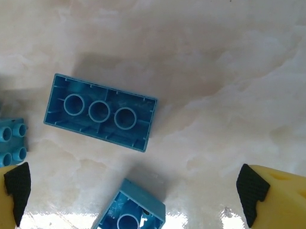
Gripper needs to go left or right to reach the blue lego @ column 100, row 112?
My answer: left.

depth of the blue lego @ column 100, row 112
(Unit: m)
0.143 meters, roughly.

